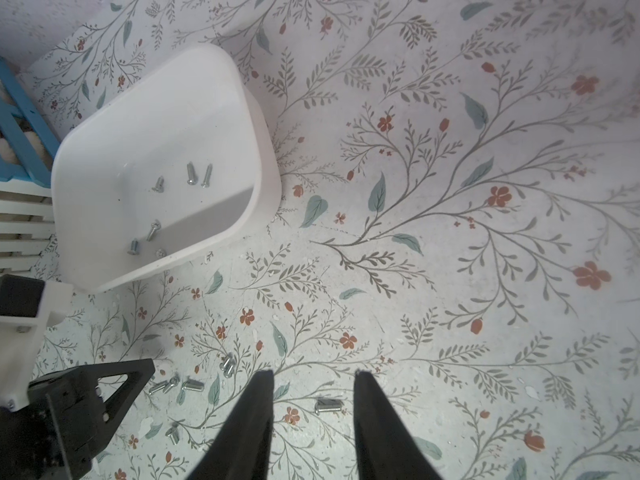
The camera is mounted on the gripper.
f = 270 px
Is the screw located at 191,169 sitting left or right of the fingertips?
left
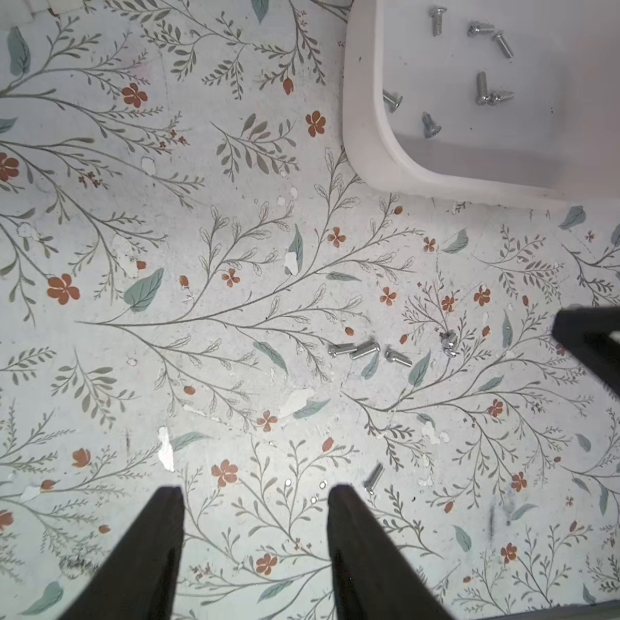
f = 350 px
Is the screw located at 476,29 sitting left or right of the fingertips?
right
